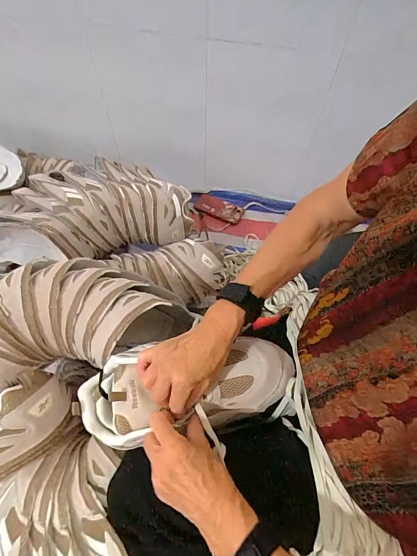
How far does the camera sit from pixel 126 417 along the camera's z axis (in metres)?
0.34

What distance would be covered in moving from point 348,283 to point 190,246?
0.42 meters

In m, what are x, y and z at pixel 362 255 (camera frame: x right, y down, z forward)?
(0.140, -0.020, 0.266)

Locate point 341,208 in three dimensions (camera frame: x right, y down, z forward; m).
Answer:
(0.148, -0.077, 0.324)

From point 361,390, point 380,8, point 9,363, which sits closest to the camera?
point 361,390

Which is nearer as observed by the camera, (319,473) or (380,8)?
(319,473)

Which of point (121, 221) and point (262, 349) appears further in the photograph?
point (121, 221)

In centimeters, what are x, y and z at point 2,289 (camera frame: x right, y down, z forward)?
(-28.8, 1.7, 40.7)

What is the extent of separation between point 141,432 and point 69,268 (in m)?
0.28

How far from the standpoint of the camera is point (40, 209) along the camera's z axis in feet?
2.06

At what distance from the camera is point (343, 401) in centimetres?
29.4

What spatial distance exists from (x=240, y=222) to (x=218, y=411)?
670 mm

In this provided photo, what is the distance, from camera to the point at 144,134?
106.9cm

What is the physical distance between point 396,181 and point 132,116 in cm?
91.1

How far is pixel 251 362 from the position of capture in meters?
0.37

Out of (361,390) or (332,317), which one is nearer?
(361,390)

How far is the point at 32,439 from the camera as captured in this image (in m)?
0.38

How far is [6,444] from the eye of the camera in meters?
0.37

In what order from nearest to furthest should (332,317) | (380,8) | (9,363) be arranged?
(332,317) < (9,363) < (380,8)

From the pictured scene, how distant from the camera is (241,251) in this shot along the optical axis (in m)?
0.89

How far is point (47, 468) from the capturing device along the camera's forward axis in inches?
15.56

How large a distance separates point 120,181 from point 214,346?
1.468ft

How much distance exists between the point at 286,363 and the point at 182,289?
0.33 m
